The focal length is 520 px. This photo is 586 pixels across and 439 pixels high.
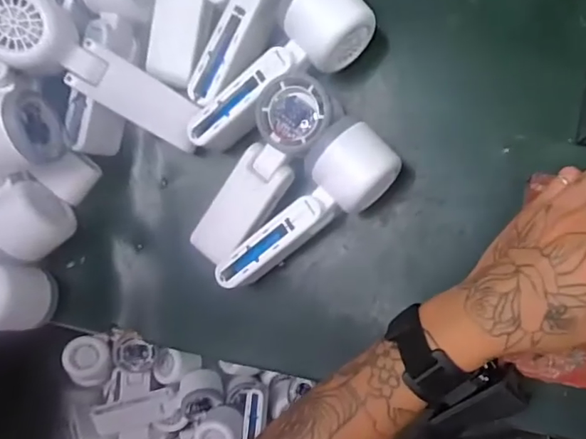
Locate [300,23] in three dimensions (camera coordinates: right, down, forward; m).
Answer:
(0.008, -0.143, 0.405)

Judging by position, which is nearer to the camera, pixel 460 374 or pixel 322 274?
pixel 460 374

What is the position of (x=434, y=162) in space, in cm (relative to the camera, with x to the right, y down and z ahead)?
(11.4, -4.5, 41.1)

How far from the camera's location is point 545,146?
38.4 cm

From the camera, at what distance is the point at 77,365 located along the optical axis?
2.411 ft

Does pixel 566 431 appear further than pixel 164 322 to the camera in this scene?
No

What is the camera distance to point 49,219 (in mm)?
486

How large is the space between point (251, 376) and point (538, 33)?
57.1 cm

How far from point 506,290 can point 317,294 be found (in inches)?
6.85

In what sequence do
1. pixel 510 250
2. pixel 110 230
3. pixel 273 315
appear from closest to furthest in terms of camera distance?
pixel 510 250 → pixel 273 315 → pixel 110 230

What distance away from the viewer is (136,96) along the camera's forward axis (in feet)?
1.466

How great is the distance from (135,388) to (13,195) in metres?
0.366

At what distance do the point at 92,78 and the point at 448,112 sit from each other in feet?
0.907

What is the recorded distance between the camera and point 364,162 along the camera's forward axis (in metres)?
0.379

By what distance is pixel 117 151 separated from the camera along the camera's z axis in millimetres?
485

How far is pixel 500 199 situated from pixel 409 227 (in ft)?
0.243

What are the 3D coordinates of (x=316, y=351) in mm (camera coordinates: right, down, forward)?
(20, 112, 436)

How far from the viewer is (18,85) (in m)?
0.472

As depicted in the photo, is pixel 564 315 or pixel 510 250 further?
pixel 510 250

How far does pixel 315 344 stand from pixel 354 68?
22.8 cm

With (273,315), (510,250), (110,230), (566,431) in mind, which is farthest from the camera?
(110,230)

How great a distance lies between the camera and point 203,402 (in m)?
0.709

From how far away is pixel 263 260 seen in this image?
414 mm
